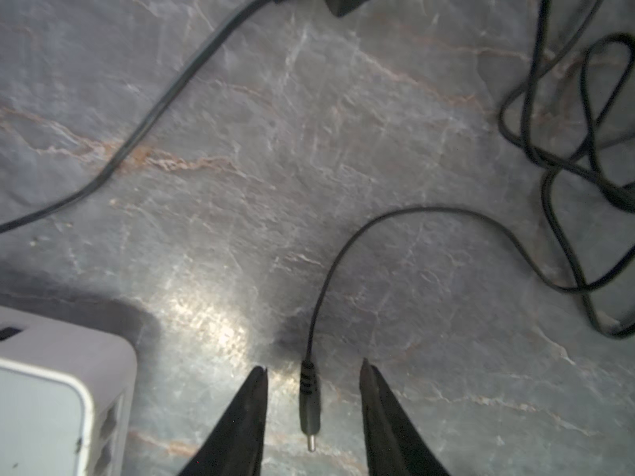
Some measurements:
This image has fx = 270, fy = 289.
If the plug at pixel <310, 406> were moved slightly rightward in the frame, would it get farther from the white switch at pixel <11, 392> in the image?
yes
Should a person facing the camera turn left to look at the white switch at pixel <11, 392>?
no
